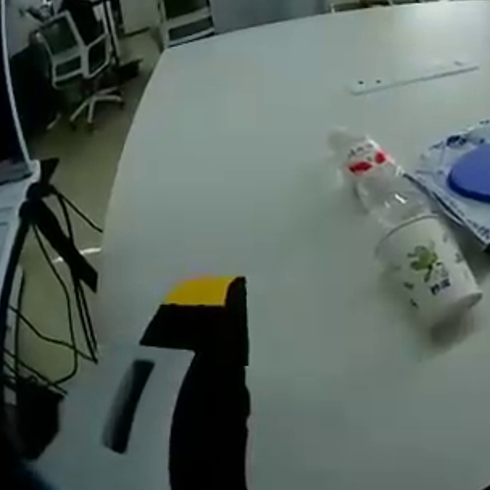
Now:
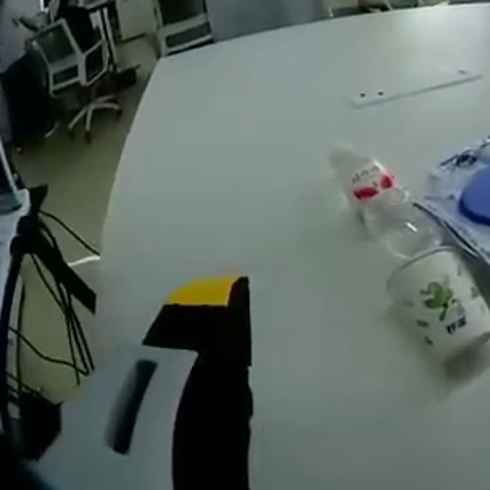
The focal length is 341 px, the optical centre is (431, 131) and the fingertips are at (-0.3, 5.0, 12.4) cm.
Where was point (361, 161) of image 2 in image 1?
[357, 140]
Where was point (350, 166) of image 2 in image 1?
[346, 145]
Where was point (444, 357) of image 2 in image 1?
[430, 322]
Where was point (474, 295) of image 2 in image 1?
[458, 260]
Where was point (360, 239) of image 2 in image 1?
[354, 214]
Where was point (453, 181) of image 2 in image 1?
[443, 159]
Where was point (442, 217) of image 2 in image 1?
[430, 188]
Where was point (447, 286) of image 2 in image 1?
[432, 250]
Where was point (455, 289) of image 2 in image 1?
[440, 253]
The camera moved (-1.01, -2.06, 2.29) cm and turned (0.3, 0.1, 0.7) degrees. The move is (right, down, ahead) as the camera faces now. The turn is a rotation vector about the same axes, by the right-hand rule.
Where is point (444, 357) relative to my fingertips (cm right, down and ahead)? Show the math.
Same point in image 1: (430, 322)
Lens distortion: too large to triangulate
Depth ~ 21.3 cm
Right of the camera ~ 0.9 cm
Down from the camera ~ 16.8 cm
Offset = (right, down, depth) - fingertips = (0.9, 16.8, 21.3) - (-0.3, 5.0, 12.4) = (1.2, 11.8, 8.9) cm
Would the fingertips close on that exact spot? no
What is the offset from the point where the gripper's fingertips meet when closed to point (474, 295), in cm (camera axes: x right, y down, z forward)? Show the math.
Same point in image 1: (458, 260)
Lens distortion: too large to triangulate
Depth ~ 24.2 cm
Right of the camera ~ 3.4 cm
Down from the camera ~ 12.8 cm
Offset = (right, down, depth) - fingertips = (3.4, 12.8, 24.2) - (-0.3, 5.0, 12.4) = (3.7, 7.8, 11.8) cm
Would the fingertips close on that exact spot? no
